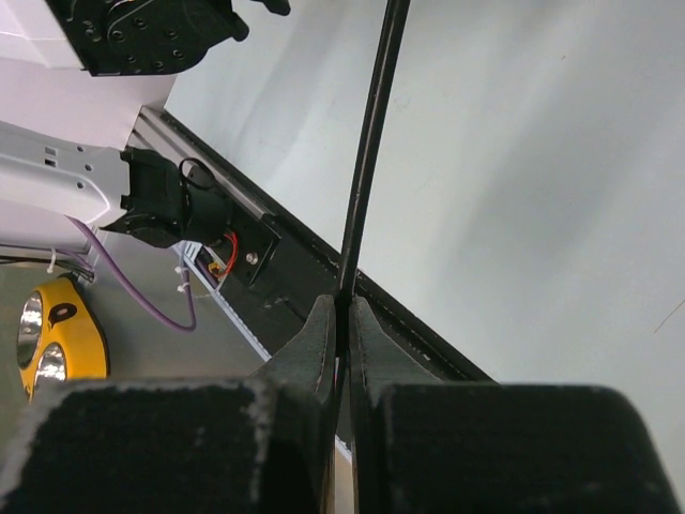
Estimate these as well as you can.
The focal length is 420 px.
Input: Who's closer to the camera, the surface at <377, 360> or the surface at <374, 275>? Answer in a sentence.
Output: Measured from the camera, the closer of the surface at <377, 360> and the surface at <374, 275> is the surface at <377, 360>.
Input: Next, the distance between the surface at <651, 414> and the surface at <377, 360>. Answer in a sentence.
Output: The Euclidean distance from the surface at <651, 414> to the surface at <377, 360> measures 27.0 centimeters.
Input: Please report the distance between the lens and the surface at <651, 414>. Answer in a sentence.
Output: The distance from the camera to the surface at <651, 414> is 26.6 centimeters.
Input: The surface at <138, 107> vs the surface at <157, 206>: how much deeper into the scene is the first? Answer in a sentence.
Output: The surface at <138, 107> is more remote from the camera than the surface at <157, 206> by 27.6 centimeters.
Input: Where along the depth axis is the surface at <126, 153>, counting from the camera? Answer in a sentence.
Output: The z-distance from the camera to the surface at <126, 153> is 39.8 centimeters.
